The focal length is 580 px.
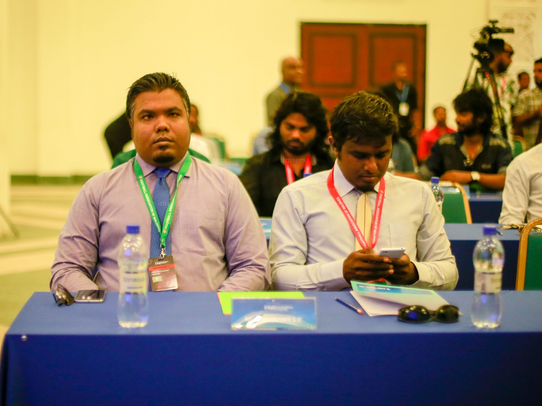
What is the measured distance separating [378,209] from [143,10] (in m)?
9.43

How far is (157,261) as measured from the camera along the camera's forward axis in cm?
186

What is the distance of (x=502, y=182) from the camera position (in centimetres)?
385

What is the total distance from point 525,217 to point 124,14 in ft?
29.3

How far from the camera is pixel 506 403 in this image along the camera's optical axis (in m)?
1.32

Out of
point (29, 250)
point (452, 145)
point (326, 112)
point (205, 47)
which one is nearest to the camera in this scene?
point (326, 112)

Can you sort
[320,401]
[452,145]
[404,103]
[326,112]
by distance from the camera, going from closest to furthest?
[320,401]
[326,112]
[452,145]
[404,103]

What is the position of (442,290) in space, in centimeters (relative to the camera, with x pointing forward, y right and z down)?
(192, 56, 29)

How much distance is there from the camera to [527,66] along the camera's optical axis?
1022 centimetres

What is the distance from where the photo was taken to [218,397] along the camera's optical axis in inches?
50.1

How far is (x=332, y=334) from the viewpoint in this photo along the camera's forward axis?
1.27m

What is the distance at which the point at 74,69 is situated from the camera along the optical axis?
34.1 feet

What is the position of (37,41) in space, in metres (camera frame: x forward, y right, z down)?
(10.21, -4.17, -2.89)

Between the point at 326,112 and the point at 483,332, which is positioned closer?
the point at 483,332

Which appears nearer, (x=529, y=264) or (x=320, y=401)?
(x=320, y=401)

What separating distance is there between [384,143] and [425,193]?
0.29 m

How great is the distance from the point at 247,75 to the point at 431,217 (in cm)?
889

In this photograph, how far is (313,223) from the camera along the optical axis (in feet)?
6.53

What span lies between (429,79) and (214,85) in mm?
3914

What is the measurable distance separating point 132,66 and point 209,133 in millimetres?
1998

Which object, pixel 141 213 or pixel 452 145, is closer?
pixel 141 213

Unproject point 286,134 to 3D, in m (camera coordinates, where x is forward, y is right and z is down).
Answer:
(3.07, 0.08, -0.36)

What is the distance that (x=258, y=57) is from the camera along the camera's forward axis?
34.4 feet
